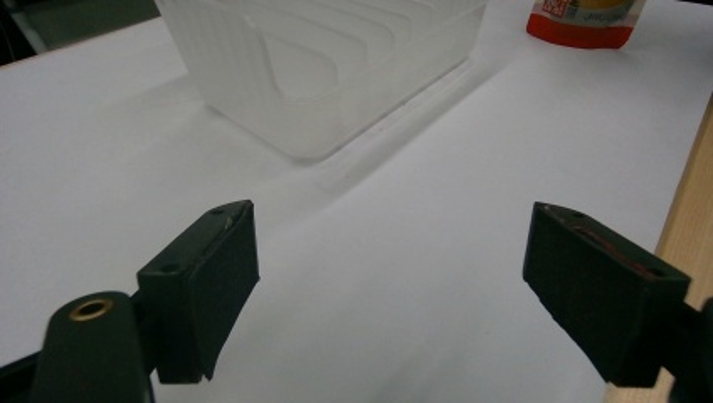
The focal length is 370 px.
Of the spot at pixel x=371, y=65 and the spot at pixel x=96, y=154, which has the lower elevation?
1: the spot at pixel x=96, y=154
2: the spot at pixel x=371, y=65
1

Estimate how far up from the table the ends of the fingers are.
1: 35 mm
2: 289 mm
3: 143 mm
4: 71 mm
4

